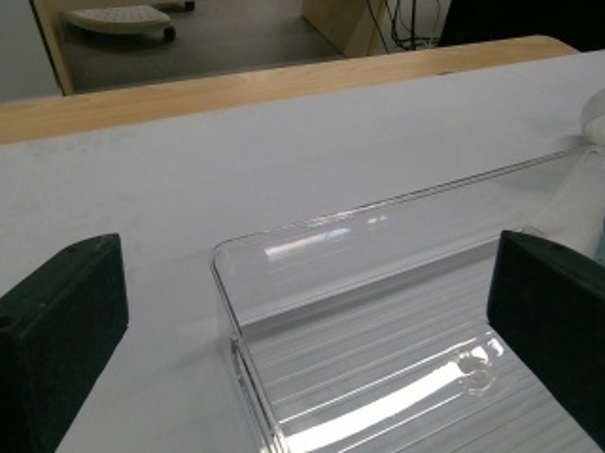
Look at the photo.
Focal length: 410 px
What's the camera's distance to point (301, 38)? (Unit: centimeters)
187.7
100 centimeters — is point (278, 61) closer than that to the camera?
no
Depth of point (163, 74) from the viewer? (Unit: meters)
1.536
